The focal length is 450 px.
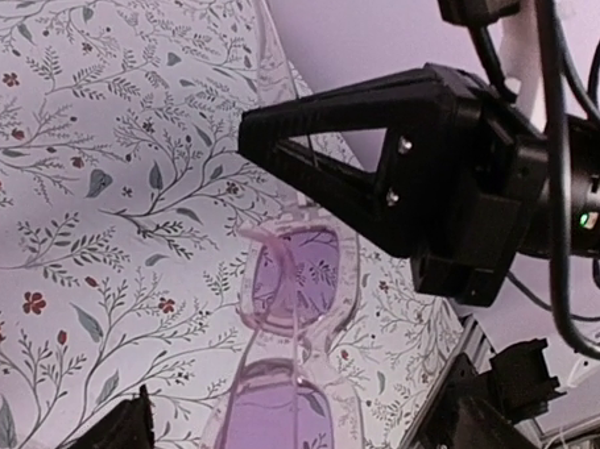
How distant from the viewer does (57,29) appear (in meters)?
0.382

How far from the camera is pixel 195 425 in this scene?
11.61 inches

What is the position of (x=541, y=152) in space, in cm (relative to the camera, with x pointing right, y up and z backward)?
(7.1, 2.1, -11.8)

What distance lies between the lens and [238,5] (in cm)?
70.4

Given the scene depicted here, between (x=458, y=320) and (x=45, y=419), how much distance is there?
1.953 ft

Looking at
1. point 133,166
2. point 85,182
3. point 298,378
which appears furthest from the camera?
point 133,166

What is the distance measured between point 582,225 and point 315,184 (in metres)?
0.107

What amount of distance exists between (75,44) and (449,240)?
417 mm

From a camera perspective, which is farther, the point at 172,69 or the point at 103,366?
the point at 172,69

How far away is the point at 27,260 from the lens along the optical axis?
267mm

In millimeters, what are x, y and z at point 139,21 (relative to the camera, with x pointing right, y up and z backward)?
(-197, 246, -487)

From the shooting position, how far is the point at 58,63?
366mm

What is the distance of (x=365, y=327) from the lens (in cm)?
49.4

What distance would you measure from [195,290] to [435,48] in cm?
52.4

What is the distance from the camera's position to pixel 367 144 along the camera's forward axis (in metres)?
0.708

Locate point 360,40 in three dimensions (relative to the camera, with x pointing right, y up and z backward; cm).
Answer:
(10.2, 30.7, -70.3)

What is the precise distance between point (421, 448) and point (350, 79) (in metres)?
0.572

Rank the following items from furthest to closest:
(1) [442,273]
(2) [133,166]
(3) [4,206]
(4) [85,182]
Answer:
1. (2) [133,166]
2. (4) [85,182]
3. (3) [4,206]
4. (1) [442,273]

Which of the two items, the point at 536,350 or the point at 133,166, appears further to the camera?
the point at 536,350

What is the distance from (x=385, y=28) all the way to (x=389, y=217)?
61.1 centimetres

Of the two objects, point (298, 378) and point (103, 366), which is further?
point (103, 366)

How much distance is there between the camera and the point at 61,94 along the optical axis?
0.353 metres

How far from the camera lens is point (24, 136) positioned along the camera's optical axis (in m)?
0.307
